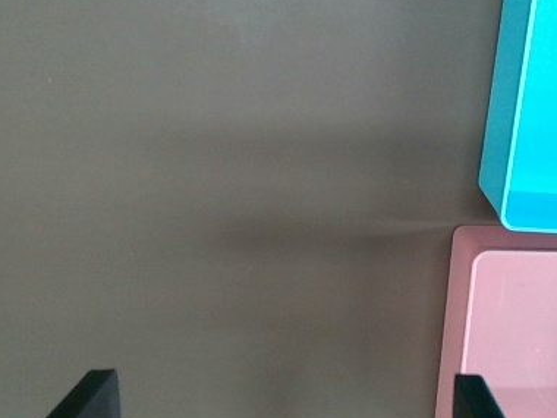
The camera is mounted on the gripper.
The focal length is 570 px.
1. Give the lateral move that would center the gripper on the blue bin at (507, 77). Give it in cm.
Roughly 18.0 cm right for the blue bin at (507, 77).
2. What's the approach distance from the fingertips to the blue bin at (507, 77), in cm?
I'd say 37.4 cm.
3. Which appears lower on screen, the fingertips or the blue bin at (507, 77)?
In the image, the fingertips appear lower than the blue bin at (507, 77).
